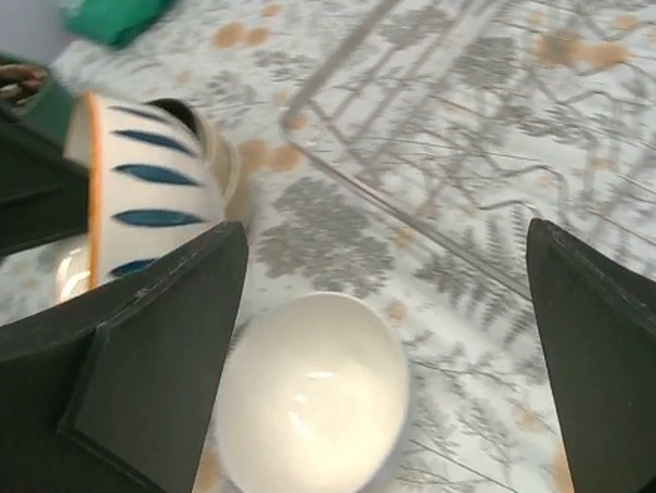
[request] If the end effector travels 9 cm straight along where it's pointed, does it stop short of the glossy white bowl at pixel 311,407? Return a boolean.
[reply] False
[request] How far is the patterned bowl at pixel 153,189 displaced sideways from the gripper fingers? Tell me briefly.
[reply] Approximately 8.4 cm left.
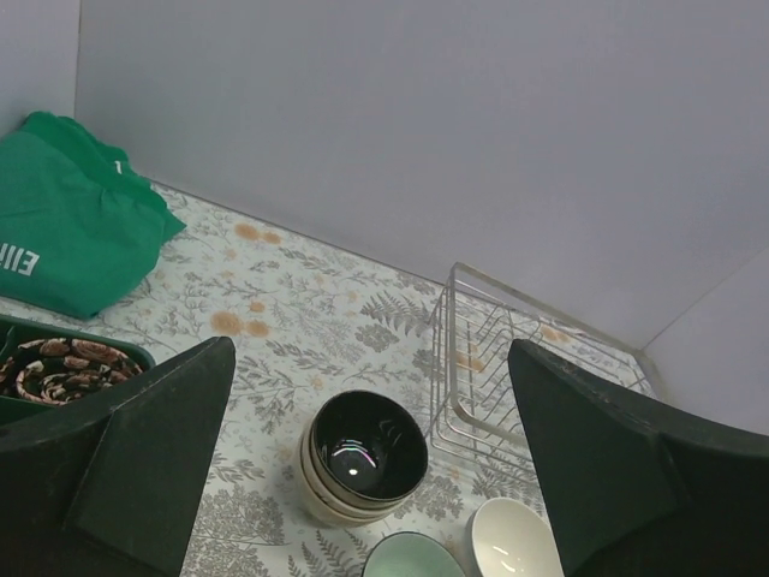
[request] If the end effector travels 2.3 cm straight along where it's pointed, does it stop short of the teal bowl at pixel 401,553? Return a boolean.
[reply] False
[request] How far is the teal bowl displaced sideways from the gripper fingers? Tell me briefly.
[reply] Approximately 2.7 cm right.
